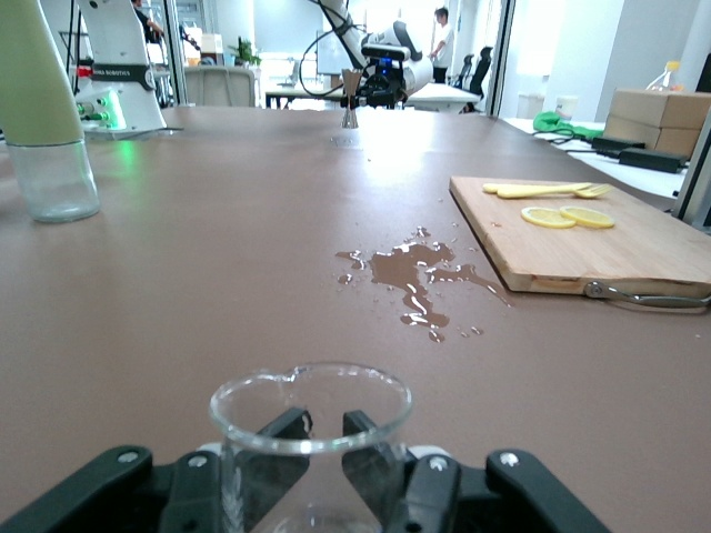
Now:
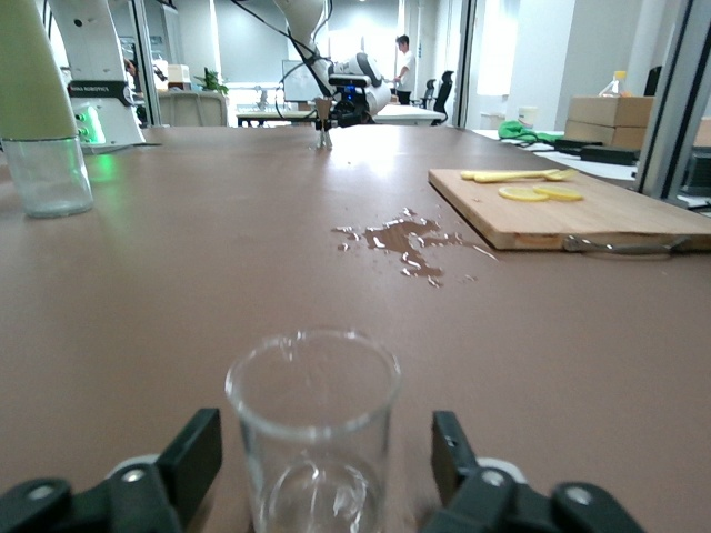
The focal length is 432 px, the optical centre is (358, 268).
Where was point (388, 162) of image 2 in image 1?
[410, 161]
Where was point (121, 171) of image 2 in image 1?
[138, 163]
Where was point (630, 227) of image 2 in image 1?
[663, 272]
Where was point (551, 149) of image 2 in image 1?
[588, 149]
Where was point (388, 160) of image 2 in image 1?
[411, 158]
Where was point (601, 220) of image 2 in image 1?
[631, 260]
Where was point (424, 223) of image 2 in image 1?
[437, 249]
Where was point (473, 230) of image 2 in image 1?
[489, 261]
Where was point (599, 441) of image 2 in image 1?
out of view
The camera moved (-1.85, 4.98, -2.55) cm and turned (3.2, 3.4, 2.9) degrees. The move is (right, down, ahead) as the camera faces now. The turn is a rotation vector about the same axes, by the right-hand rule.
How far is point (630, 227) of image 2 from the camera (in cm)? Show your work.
Match in image 1: (663, 272)
Lens distortion: small
With the camera's turn undone = (663, 272) rotated by (-3.2, -3.4, -2.9) degrees = (627, 281)
Parallax in y = 281 - 227 = 54 px
Pixels from centre = 281 - 268 = 13 px
Depth = (focal length · move down - pixels from centre · move ahead) / parallax = (432 · 4.98 - 13 · (-2.55)) / 54 = (2151.36 - (-33.15)) / 54 = 2184.51 / 54 = 40.5 cm
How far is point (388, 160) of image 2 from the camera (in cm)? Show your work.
Match in image 1: (411, 158)
Lens distortion: small
With the camera's turn undone = (411, 158) rotated by (-3.2, -3.4, -2.9) degrees = (380, 182)
Parallax in y = 182 - 160 = 22 px
Pixels from centre = 182 - 268 = -86 px
Depth = (focal length · move down - pixels from centre · move ahead) / parallax = (432 · 4.98 - (-86) · (-2.55)) / 22 = (2151.36 - 219.3) / 22 = 1932.06 / 22 = 87.8 cm
